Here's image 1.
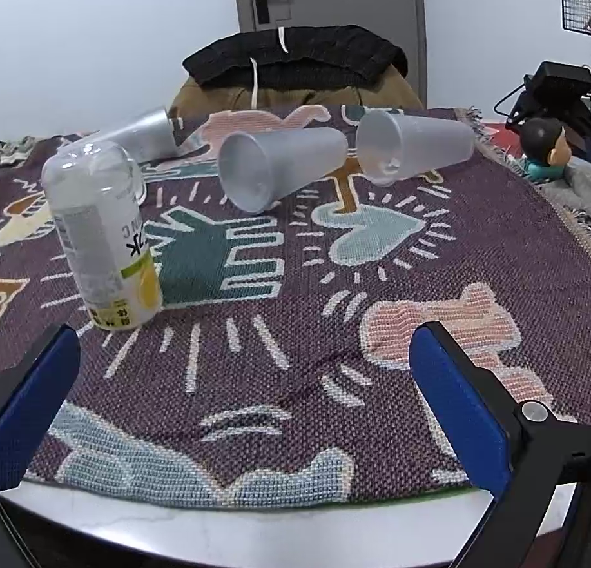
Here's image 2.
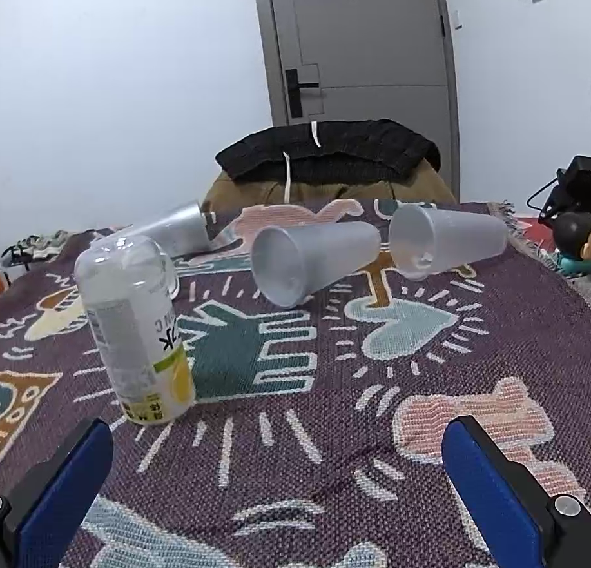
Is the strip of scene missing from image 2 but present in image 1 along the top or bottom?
Bottom.
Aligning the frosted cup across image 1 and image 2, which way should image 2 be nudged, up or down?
Up.
